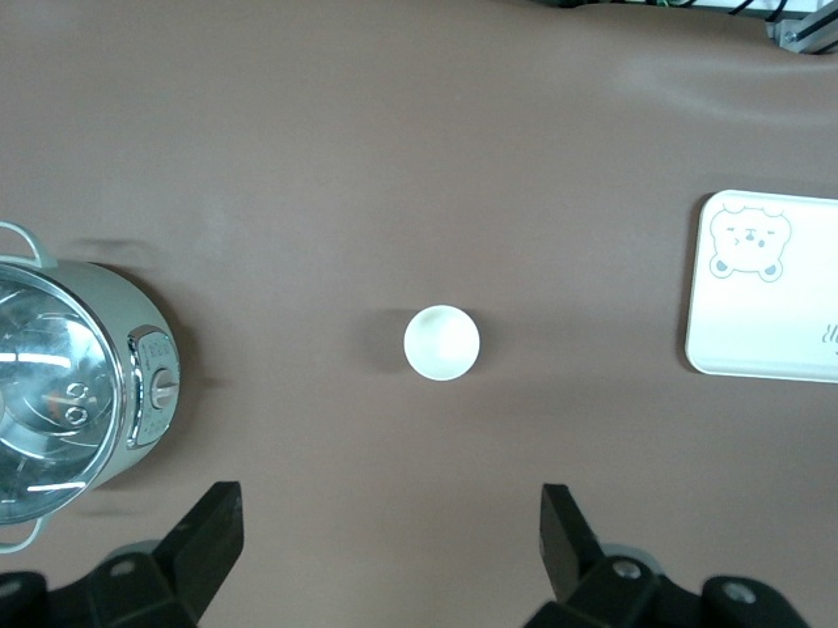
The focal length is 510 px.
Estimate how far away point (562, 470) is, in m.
0.62
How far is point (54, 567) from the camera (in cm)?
59.8
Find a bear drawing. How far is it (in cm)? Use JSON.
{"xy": [750, 241], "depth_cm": 61.0}
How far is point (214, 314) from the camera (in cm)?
58.7
